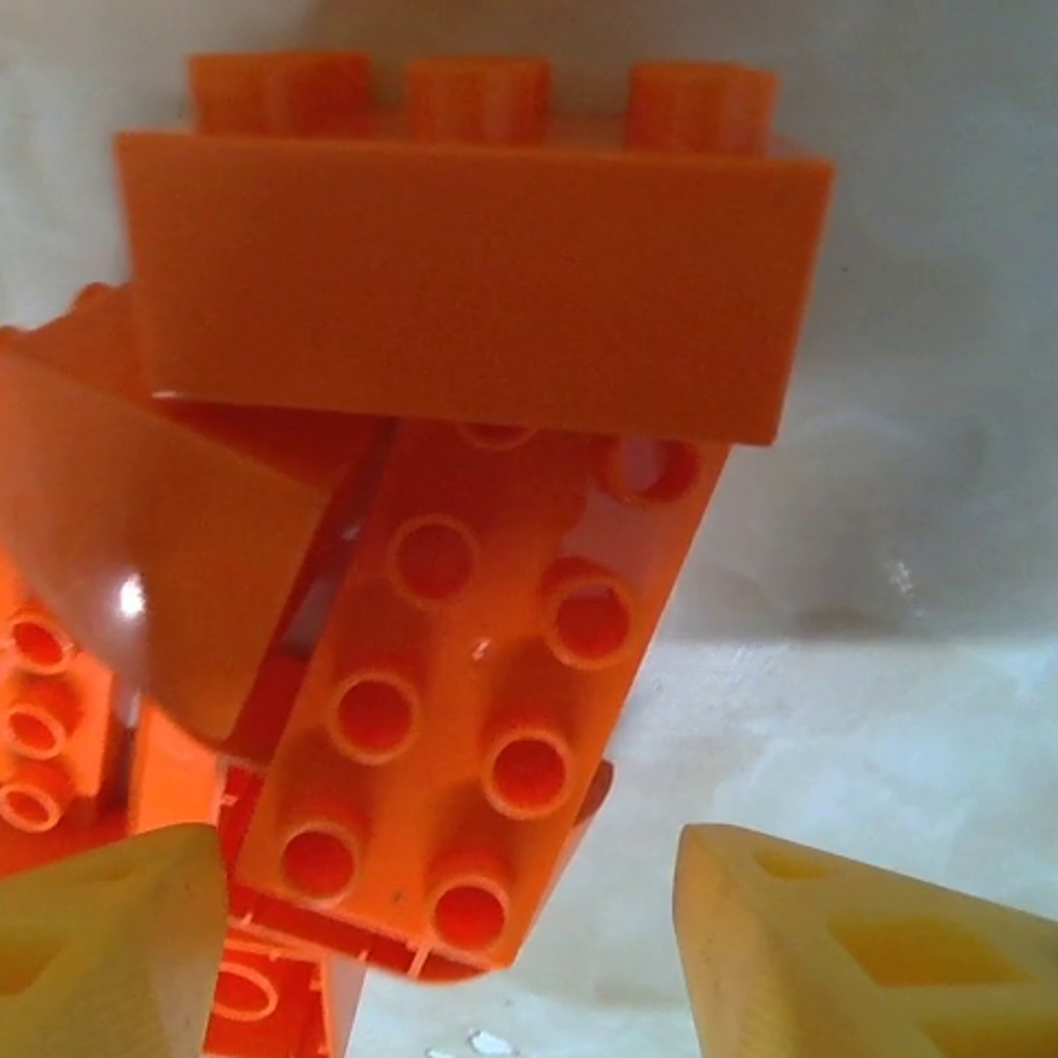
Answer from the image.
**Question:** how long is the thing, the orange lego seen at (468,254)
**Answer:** 1.9in

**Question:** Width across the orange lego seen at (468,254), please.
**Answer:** 1.0in

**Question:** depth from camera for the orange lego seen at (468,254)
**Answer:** 2.3in

